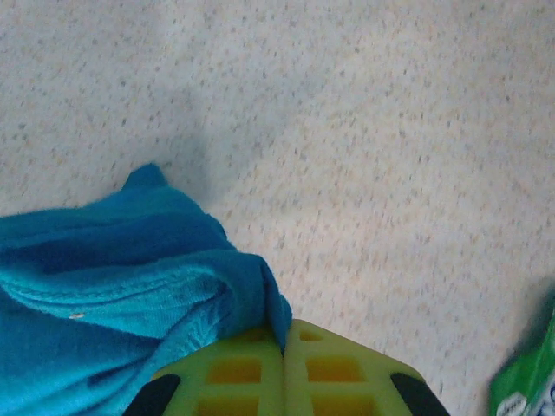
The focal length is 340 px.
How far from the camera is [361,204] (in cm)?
25.8

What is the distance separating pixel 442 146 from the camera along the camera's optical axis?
273mm

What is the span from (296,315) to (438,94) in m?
0.21

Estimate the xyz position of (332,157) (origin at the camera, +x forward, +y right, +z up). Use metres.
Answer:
(0.263, 0.042, 0.042)

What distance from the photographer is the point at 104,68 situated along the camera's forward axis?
25.9 centimetres

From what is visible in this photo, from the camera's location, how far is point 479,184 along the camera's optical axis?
270 mm

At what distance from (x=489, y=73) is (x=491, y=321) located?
0.679 ft

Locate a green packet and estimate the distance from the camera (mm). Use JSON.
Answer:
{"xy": [525, 381], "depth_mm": 231}

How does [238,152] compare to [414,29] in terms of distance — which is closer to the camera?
[238,152]

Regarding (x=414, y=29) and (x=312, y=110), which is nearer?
(x=312, y=110)

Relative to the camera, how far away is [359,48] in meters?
0.28

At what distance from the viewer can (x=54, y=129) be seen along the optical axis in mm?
246

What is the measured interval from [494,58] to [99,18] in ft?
1.09

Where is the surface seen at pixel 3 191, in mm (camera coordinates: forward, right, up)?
(235, -192, 14)

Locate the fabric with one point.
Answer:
(130,286)

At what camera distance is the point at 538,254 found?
0.26 metres

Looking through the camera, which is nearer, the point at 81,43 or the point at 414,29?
the point at 81,43

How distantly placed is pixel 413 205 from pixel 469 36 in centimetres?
16.6

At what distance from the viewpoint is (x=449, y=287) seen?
252 millimetres
